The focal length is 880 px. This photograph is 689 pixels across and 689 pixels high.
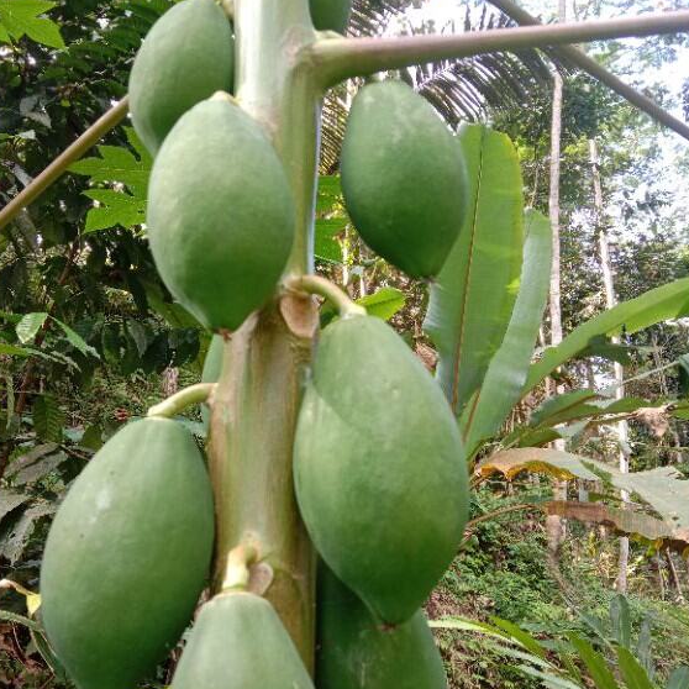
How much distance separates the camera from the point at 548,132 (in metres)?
9.41

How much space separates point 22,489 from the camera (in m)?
1.91

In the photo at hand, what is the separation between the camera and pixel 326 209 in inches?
65.0

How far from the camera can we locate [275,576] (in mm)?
492

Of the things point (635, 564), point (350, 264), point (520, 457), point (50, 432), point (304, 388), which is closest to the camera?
point (304, 388)

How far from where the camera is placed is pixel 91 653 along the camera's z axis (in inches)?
18.3

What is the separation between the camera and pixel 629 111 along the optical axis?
904cm

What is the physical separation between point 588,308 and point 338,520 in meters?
10.4

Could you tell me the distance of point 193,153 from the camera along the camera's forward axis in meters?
0.48

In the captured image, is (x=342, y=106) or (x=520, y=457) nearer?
(x=520, y=457)

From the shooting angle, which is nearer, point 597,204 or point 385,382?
point 385,382

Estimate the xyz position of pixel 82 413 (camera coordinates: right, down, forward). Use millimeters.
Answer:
(-808, 211, 2677)

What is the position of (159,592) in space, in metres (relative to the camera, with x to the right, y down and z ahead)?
(-0.10, 0.13, 0.46)

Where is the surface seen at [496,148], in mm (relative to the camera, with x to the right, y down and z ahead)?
(264, -339, 1548)

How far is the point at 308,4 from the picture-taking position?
0.62 m

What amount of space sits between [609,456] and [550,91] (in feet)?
10.8

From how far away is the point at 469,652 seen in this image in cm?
557

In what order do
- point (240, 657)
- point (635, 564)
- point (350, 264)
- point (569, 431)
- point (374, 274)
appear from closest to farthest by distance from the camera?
1. point (240, 657)
2. point (569, 431)
3. point (350, 264)
4. point (374, 274)
5. point (635, 564)

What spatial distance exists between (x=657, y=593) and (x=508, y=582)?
1.64 metres

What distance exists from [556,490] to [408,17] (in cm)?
388

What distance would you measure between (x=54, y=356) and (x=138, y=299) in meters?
0.50

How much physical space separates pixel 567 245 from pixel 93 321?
28.6 feet

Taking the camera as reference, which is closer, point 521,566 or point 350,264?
point 350,264
